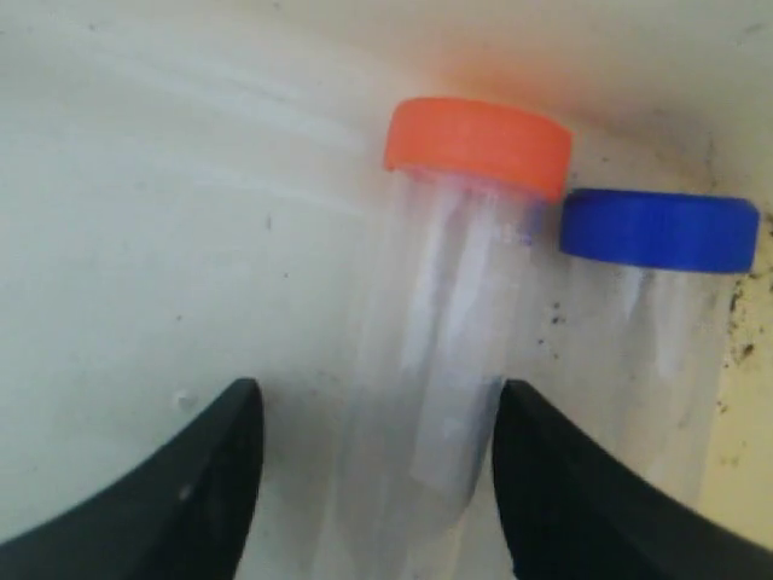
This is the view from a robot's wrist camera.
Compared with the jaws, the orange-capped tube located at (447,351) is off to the right.
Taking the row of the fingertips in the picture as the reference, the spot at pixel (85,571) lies below it.
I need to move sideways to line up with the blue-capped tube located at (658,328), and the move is 5.7cm right.
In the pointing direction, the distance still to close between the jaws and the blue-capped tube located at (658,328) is 0.8cm.
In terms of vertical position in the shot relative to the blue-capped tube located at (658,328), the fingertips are further down.
